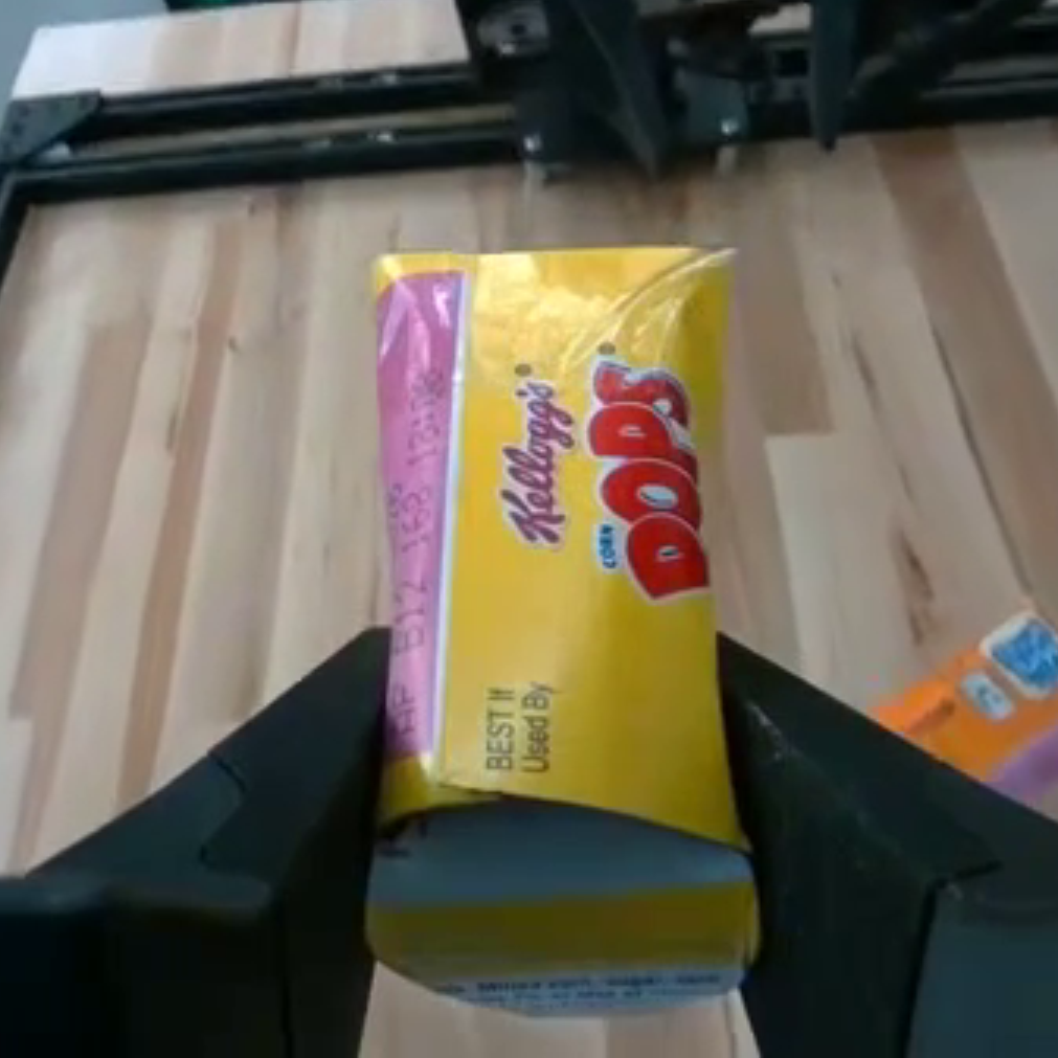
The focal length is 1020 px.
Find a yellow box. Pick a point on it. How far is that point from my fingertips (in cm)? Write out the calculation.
Where the fingertips would meet: pixel (552, 679), depth ≈ 11.0 cm
Yellow box: pixel (560, 883), depth ≈ 8.3 cm
Forward = object depth - fingertip depth = 8.3 - 11.0 = -2.7 cm
Right of the fingertips ≈ -0.2 cm
Down from the fingertips ≈ 1.2 cm
Distance = sqrt(forward^2 + right^2 + down^2) = sqrt((-2.7)^2 + (-0.2)^2 + 1.2^2) = 3.0 cm
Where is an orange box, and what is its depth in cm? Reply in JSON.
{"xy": [1021, 711], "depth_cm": 26.8}
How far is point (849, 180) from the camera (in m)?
0.555
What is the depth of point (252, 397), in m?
0.522
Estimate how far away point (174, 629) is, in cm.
45.5
